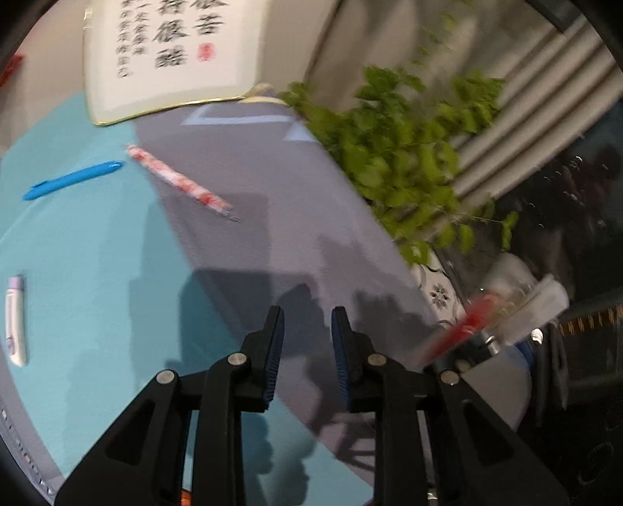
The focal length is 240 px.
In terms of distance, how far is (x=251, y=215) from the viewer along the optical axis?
17.5 centimetres

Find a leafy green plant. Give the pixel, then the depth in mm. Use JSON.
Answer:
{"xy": [409, 155], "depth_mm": 474}

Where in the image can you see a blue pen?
(72, 180)

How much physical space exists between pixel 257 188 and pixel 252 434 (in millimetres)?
183

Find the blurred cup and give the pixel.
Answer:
[504, 312]

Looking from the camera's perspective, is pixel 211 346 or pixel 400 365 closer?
pixel 400 365

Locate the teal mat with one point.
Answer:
(96, 253)

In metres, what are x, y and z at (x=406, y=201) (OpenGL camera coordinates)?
(0.213, 0.117, -0.502)

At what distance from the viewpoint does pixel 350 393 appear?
0.224ft

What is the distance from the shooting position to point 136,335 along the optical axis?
0.404 ft

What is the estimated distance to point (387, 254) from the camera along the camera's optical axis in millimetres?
200

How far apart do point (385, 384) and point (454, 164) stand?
0.49m

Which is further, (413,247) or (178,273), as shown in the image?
(413,247)

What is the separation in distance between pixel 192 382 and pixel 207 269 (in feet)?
0.32

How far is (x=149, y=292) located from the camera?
13.5 centimetres

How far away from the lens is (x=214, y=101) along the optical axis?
19.6cm

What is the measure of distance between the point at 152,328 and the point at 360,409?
0.450 feet

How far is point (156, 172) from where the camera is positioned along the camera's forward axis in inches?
6.26

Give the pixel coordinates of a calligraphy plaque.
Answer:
(166,49)

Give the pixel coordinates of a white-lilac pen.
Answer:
(15, 319)

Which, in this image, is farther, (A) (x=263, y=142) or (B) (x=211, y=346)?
(A) (x=263, y=142)

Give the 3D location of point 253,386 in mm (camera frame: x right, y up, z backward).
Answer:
(-19, -44, -68)

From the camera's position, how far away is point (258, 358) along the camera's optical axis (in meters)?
0.08
